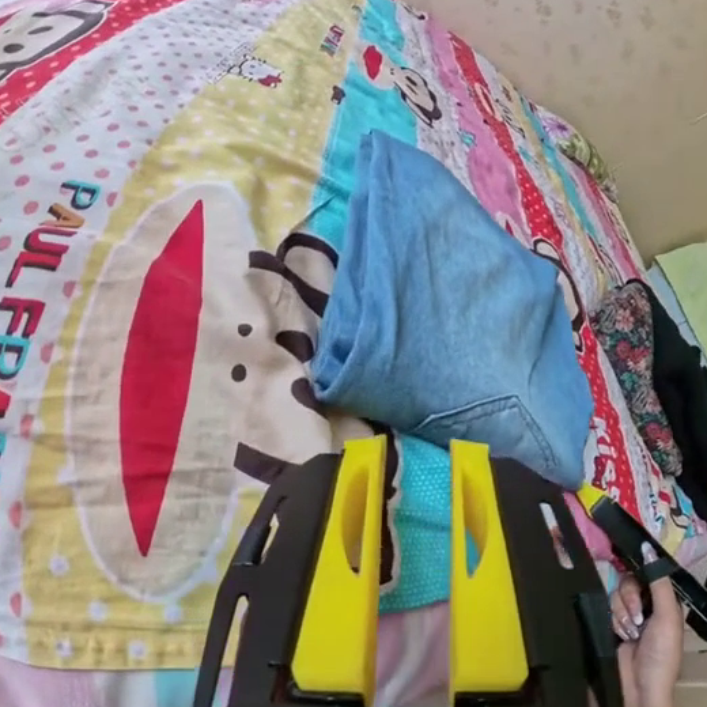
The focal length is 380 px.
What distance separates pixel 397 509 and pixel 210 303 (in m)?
0.159

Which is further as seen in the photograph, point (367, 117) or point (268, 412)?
point (367, 117)

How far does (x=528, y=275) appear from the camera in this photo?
0.392 m

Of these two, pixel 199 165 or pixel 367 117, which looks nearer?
pixel 199 165

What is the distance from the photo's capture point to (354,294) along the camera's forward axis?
0.239 m

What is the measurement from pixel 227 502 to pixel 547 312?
15.09 inches

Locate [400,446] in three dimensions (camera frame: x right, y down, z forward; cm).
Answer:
(2.9, 5.7, 23.3)

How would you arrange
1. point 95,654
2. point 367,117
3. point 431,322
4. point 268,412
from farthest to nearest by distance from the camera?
point 367,117, point 431,322, point 268,412, point 95,654

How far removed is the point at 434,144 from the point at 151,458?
590 millimetres

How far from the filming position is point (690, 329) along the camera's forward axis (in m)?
1.773

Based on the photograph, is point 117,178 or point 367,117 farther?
point 367,117

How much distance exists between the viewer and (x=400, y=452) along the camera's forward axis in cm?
23.1

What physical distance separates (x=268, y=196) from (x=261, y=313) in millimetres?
113

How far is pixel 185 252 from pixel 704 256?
279.5cm

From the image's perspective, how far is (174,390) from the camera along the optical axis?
181mm

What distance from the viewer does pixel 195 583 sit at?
0.143 meters

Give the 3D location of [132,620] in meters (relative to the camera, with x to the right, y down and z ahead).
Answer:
(-0.101, 0.105, 0.124)

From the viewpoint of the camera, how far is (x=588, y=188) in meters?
1.303

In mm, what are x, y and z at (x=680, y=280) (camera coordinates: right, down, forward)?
(1989, -597, 1873)

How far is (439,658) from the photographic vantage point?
189mm

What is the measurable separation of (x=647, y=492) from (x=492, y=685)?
2.072 feet

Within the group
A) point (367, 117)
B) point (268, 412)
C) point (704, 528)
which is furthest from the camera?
point (704, 528)

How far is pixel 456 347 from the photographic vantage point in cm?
26.0
